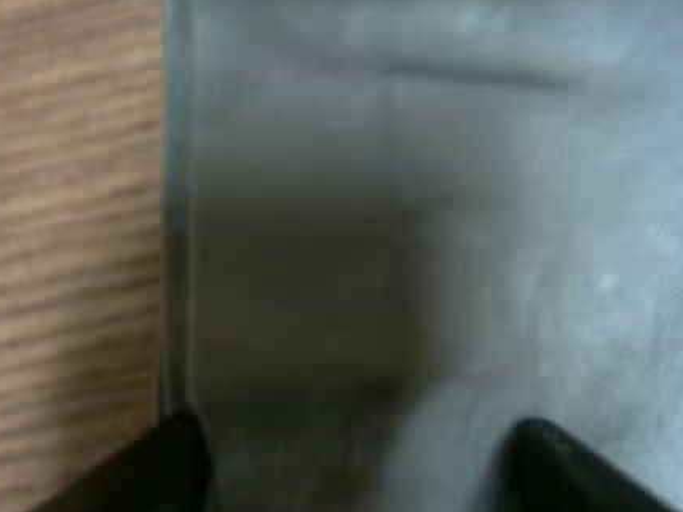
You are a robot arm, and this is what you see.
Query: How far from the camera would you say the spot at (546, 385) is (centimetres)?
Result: Approx. 9.6 cm.
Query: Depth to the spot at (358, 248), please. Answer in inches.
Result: Approx. 3.9 in.
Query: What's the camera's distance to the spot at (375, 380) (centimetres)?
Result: Approx. 9.8 cm.
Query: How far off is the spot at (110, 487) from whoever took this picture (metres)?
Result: Approx. 0.066 m.
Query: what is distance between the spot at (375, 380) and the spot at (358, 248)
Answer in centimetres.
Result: Approx. 2.5 cm.
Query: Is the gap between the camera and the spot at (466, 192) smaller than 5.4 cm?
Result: No.
